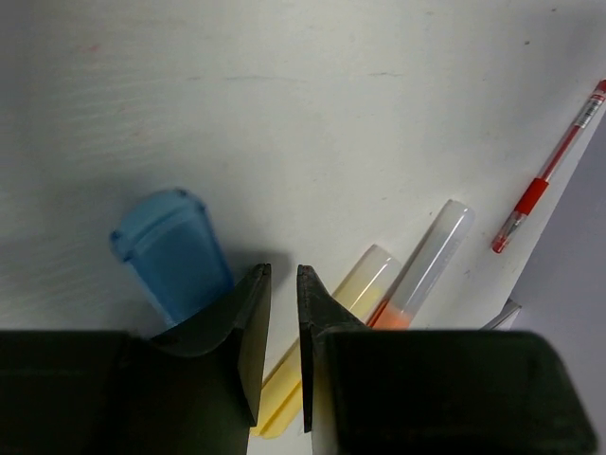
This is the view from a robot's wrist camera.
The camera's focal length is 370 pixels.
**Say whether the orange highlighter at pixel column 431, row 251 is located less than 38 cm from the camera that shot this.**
yes

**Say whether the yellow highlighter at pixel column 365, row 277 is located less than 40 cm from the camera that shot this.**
yes

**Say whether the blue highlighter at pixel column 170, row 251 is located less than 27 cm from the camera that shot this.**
yes

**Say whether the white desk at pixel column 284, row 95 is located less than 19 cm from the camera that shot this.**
yes

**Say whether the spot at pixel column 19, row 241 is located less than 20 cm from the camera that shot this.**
yes

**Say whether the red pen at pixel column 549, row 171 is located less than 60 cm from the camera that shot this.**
yes

